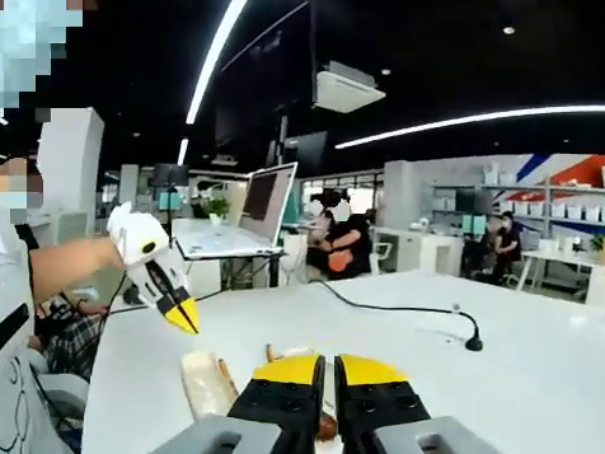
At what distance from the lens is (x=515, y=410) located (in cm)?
19.4

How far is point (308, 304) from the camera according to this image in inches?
25.02

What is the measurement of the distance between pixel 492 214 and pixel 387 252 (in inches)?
94.76

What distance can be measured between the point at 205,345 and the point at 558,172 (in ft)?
17.683

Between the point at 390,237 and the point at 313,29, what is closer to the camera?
the point at 313,29

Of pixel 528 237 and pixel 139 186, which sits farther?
pixel 139 186

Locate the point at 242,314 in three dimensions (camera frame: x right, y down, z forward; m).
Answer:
(-0.133, 0.187, 0.546)

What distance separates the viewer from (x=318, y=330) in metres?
0.494

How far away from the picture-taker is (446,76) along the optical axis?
2.630 metres

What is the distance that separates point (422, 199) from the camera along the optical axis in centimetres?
547.4

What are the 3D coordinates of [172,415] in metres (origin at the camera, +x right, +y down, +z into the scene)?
(-0.152, 0.204, 0.217)

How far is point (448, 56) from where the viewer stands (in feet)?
7.315

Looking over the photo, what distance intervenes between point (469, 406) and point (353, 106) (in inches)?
145.00

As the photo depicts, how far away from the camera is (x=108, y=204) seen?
4719 millimetres

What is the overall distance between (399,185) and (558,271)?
3.758 metres

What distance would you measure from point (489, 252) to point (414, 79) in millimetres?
2804

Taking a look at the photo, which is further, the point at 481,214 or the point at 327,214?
the point at 481,214

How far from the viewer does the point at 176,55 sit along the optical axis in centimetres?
249.7

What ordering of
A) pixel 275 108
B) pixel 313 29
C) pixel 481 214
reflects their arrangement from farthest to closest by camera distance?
pixel 481 214 > pixel 275 108 > pixel 313 29

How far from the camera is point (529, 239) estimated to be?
3.332 m

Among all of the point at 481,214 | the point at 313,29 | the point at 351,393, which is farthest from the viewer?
the point at 481,214

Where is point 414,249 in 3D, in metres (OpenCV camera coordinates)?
(1.430, 0.291, 3.203)

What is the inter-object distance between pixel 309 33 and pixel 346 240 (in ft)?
6.529
